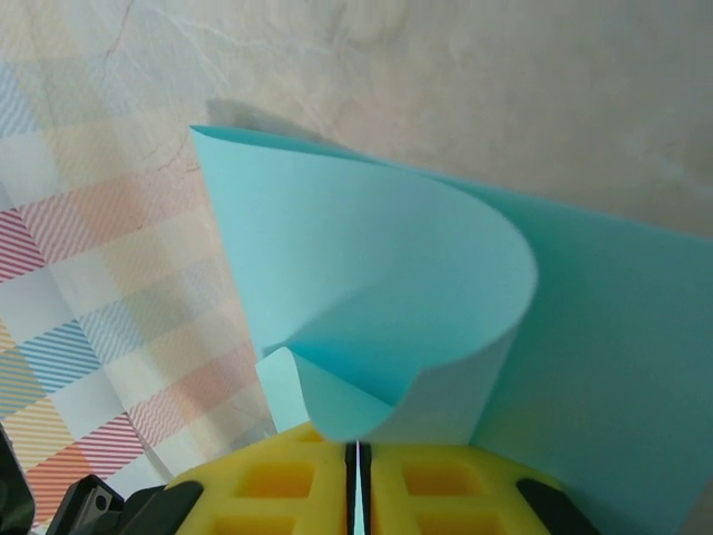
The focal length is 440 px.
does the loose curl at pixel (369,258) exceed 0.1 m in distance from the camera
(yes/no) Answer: no
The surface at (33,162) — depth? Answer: ~0.288 m
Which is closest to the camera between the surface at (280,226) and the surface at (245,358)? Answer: the surface at (280,226)
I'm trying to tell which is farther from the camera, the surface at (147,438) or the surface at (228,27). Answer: the surface at (147,438)
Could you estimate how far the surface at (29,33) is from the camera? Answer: ~0.162 m
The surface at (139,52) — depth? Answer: ~0.102 m
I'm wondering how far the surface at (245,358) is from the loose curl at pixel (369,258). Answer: ~0.086 m
